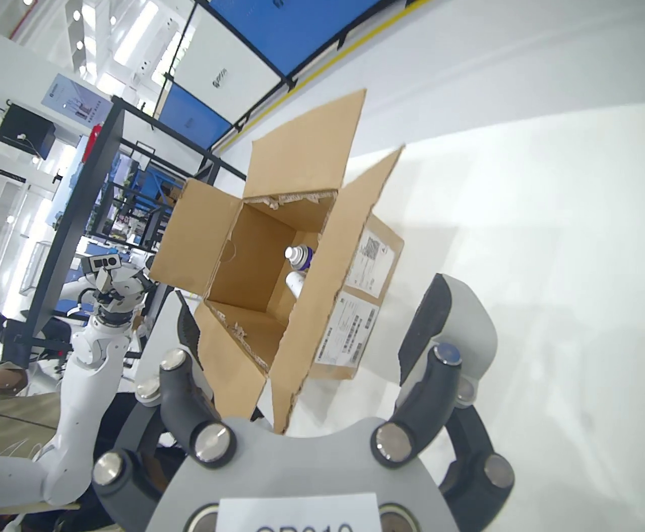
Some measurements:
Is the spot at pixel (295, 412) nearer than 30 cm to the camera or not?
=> Nope
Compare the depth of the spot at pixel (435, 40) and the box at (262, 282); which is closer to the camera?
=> The box at (262, 282)
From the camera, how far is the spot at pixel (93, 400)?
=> Roughly 50.1 cm
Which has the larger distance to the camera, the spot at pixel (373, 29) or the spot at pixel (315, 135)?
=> The spot at pixel (373, 29)
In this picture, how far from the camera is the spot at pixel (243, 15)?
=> Roughly 212.1 cm
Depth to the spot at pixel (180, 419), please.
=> Roughly 6.5 cm
